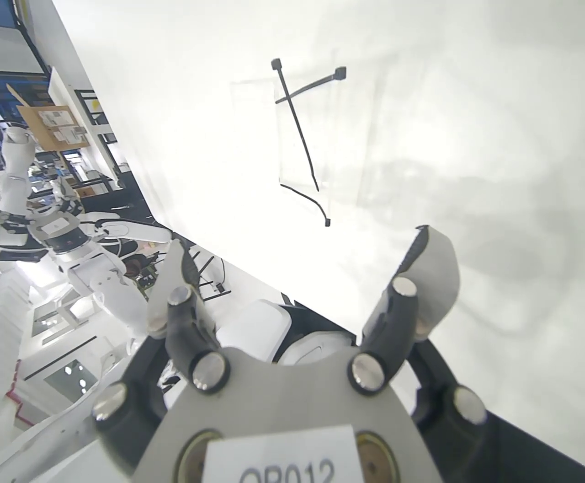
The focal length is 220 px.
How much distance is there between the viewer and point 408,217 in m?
0.15

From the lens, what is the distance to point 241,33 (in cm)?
17.3

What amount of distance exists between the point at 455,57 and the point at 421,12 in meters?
0.03

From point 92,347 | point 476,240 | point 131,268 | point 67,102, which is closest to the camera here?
point 476,240

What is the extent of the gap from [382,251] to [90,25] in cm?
62.0

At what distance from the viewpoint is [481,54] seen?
0.10 m

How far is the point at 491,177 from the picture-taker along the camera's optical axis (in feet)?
0.36

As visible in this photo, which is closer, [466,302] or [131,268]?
[466,302]

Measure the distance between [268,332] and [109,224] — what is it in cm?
154.3

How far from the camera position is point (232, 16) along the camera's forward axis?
0.564ft

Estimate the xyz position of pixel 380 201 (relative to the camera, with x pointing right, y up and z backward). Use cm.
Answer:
(6.5, 2.2, -15.6)

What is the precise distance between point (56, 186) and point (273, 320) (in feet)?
1.84

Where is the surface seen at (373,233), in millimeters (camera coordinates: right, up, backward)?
(65, -2, -172)

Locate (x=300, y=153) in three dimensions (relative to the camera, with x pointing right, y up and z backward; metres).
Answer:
(0.004, 0.070, -0.187)

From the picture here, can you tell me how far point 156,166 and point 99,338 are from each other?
19.708 ft

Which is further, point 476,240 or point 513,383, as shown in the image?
point 513,383

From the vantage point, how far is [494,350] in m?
0.15

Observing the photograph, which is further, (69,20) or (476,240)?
(69,20)

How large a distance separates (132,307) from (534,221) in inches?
30.01

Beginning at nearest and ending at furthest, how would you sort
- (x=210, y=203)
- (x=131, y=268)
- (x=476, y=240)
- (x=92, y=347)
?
(x=476, y=240) < (x=210, y=203) < (x=131, y=268) < (x=92, y=347)

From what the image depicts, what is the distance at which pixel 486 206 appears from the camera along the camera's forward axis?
0.12m

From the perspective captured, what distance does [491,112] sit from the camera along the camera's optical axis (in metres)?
0.10

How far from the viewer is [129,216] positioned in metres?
1.78
